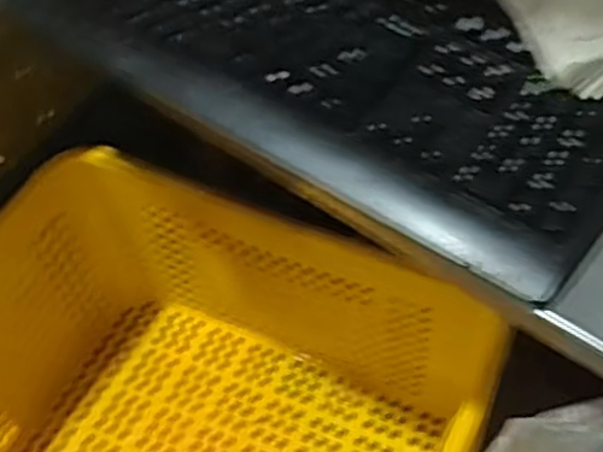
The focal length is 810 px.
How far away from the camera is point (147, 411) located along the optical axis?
0.995 m

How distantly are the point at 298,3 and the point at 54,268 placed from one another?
1.671 ft

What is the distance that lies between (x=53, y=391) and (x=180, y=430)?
16.9 cm

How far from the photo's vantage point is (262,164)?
53.3 centimetres

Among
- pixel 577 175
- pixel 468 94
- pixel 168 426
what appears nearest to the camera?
pixel 577 175

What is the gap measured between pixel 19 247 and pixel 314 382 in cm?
36.5

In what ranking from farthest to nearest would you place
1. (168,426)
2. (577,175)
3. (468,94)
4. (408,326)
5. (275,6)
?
(168,426)
(408,326)
(275,6)
(468,94)
(577,175)

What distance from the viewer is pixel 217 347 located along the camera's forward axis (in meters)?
1.044

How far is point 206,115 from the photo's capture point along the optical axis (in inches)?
21.24

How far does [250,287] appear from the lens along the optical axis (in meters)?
0.916

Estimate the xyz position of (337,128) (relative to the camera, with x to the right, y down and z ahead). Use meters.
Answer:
(0.023, -0.060, 0.511)

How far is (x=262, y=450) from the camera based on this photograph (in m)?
0.951

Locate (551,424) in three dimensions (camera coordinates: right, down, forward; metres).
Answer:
(0.163, 0.130, 0.507)

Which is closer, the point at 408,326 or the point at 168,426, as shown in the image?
the point at 408,326

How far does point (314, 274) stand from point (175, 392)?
27.1 centimetres

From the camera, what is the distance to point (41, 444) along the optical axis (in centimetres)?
97.3

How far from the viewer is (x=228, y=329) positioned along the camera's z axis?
105.5cm

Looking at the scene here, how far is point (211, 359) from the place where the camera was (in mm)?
1034

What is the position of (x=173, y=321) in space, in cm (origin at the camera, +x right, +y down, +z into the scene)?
(-16.2, 12.4, 106.6)

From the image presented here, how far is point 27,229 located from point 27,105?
12.8 cm

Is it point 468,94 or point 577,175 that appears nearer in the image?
point 577,175

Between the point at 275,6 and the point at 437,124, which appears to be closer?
the point at 437,124

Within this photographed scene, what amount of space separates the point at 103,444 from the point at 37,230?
0.264 metres
